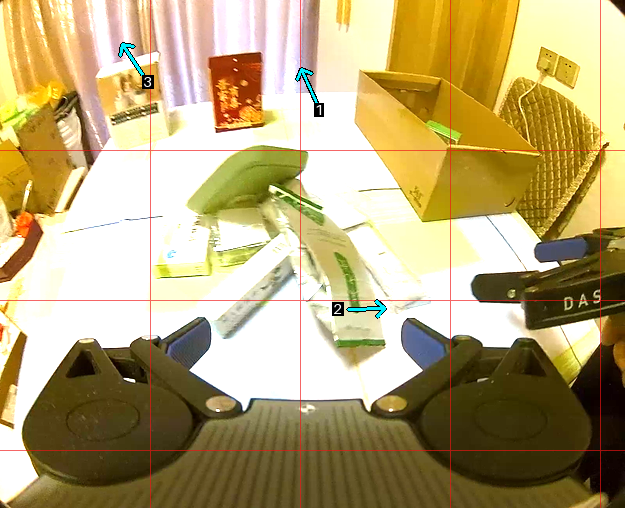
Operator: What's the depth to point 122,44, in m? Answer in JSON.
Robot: {"result_m": 0.944}
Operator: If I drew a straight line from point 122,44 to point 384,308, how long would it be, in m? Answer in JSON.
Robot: {"result_m": 1.599}
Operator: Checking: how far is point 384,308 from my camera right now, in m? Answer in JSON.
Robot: {"result_m": 0.299}
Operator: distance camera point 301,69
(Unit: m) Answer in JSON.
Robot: {"result_m": 1.377}
